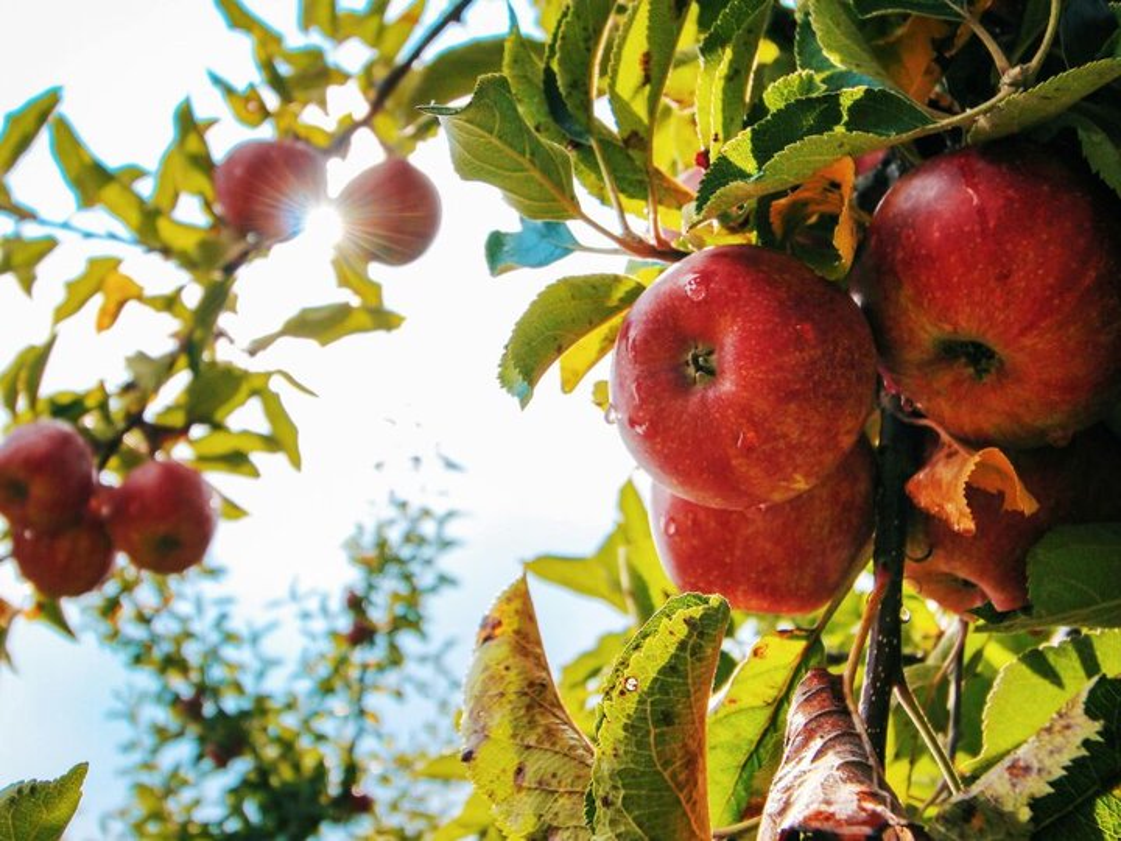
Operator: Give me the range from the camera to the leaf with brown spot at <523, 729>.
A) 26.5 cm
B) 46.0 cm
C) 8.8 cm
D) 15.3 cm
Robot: B
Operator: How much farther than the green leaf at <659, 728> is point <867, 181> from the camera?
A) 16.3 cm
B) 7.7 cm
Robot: A
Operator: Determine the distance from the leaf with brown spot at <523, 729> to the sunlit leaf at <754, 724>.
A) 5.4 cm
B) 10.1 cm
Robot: B
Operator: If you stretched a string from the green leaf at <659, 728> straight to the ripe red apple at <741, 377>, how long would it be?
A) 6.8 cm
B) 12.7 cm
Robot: B
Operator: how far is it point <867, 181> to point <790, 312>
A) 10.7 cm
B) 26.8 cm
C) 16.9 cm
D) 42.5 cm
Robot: A
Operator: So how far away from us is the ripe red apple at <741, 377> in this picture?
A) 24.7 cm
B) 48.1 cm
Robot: B
